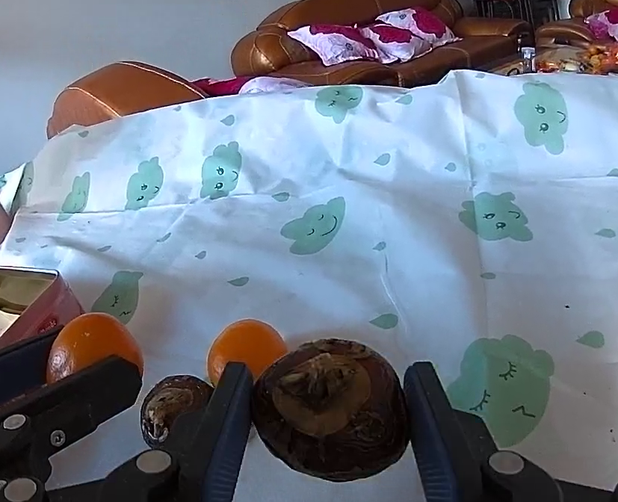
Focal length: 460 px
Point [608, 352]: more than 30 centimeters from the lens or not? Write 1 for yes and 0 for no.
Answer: 0
